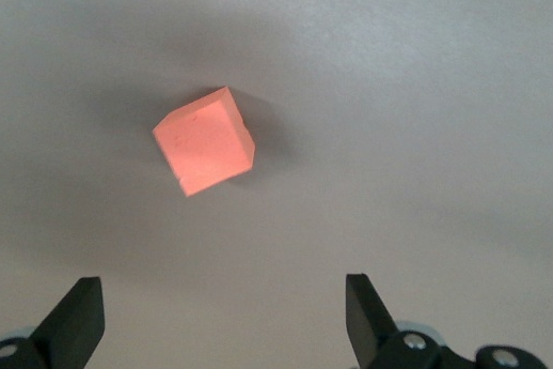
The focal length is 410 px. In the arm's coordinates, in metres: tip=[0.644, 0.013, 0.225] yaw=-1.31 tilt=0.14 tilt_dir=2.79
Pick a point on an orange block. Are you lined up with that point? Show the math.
Orange block: pixel (203, 138)
Spot straight below the gripper: (255, 155)
Offset right in the picture ≈ -0.039 m
Offset up in the picture ≈ 0.019 m
Picture right, in the arm's axes = (cos(yaw), sin(yaw)) = (cos(-1.31), sin(-1.31)) = (0.258, -0.966)
Picture up, in the arm's axes = (-sin(yaw), cos(yaw)) = (0.966, 0.258)
Move = offset right · picture right + offset up · picture up = -0.039 · (0.258, -0.966) + 0.019 · (0.966, 0.258) = (0.008, 0.043) m
Goal = tip + move = (0.644, 0.013) + (0.008, 0.043) = (0.652, 0.056) m
Length of the move = √(0.008² + 0.043²) = 0.044 m
Lined up (within 0.02 m)? 0.044 ≥ 0.02, so no
